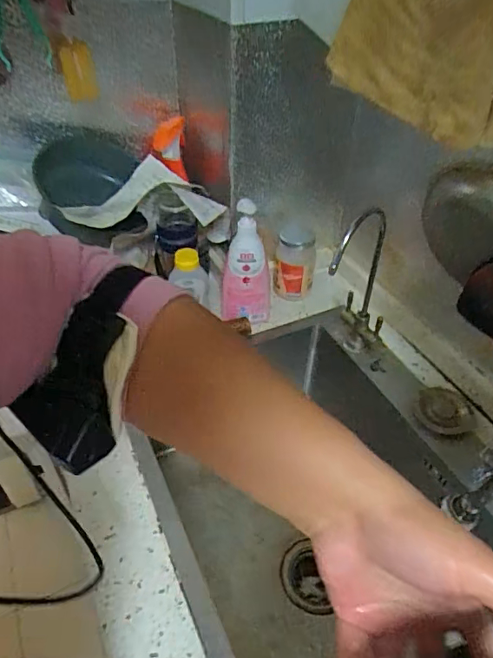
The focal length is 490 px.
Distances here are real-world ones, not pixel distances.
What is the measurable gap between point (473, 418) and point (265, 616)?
1.363 feet

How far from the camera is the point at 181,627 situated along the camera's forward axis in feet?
1.693

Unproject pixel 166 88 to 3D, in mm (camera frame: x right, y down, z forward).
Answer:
(-148, -442, 894)

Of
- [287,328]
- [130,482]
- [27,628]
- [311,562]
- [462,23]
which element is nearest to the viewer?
[462,23]

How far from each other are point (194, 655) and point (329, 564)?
13.40 inches

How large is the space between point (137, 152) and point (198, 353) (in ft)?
2.568

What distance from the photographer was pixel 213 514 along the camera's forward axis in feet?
2.673

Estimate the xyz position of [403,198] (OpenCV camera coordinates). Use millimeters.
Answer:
(227, -189, 704)

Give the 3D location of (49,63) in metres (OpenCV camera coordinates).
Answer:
(-0.305, -0.410, 0.751)

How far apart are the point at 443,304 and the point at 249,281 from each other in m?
0.317

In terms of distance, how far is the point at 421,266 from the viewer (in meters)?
0.784

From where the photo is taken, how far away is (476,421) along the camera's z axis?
2.262 ft

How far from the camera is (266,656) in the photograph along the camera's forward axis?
2.199 ft

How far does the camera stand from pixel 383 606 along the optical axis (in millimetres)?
261

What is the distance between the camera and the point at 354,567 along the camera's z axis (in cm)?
24.6

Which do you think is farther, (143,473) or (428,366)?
(428,366)

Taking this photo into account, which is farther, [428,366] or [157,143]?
[157,143]

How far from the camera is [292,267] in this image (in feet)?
2.845

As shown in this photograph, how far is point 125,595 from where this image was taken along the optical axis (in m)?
0.541

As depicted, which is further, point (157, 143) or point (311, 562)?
point (157, 143)

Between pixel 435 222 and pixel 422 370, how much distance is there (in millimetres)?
309

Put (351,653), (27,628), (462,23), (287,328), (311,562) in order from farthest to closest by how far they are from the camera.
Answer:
(287,328) > (311,562) > (27,628) > (462,23) > (351,653)

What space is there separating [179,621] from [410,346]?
0.550m
